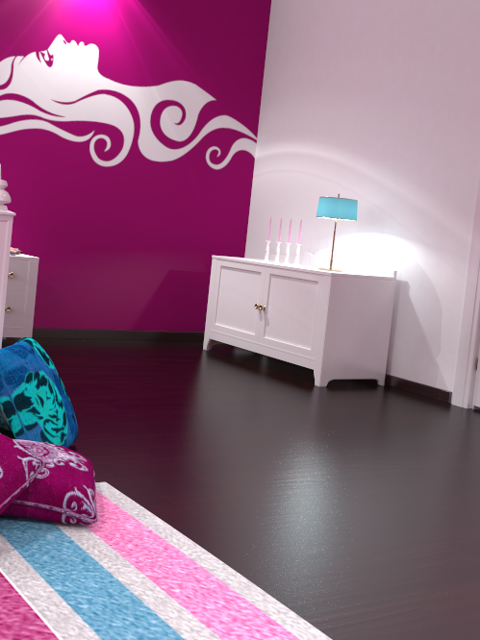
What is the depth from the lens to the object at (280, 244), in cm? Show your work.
Edge pixels: (288, 220), (288, 264)
True size across the view ≈ 27.5 cm
Size in pixels = 264 - 220 = 44 px
Focal length ≈ 850 px
Distance = focal length × true size / size in pixels = 850 × 27.5 / 44 = 531.2 cm
